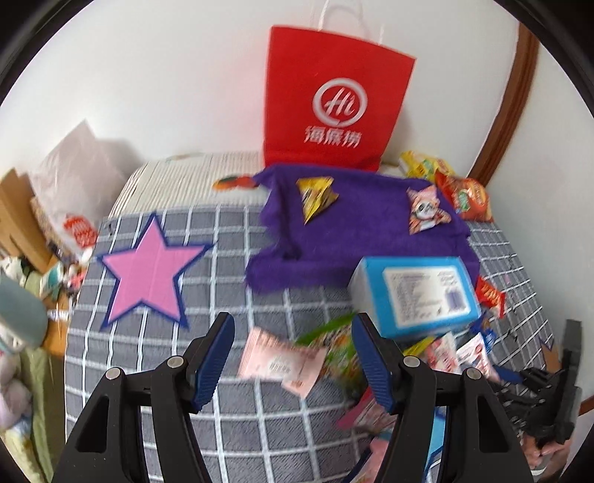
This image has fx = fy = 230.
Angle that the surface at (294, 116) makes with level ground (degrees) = 86
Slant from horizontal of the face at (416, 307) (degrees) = 5
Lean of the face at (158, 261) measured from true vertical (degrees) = 88
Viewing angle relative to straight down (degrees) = 41
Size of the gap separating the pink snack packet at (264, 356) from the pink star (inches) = 3
